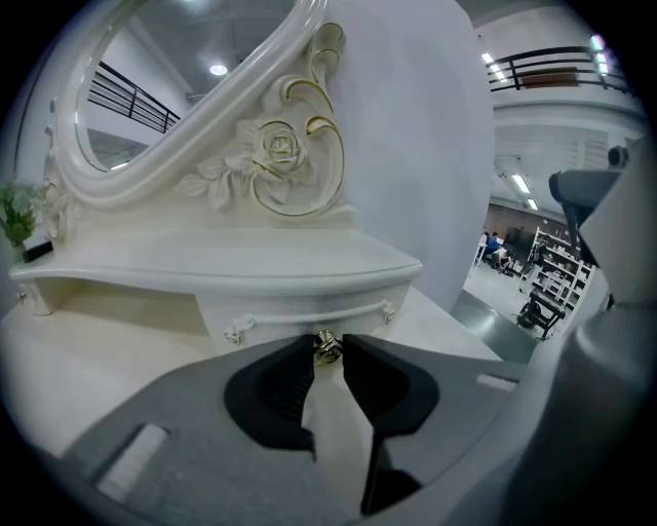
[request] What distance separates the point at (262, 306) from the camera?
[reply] 3.5 inches
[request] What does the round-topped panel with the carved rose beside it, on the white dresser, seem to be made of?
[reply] It seems to be mirror glass, since it reflects the ceiling and a railing.
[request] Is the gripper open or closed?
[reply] The gripper looks slightly open, with a narrow gap between its black fingers.
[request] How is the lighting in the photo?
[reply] Bright, even indoor lighting.
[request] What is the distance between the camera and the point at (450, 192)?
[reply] 12.1 inches
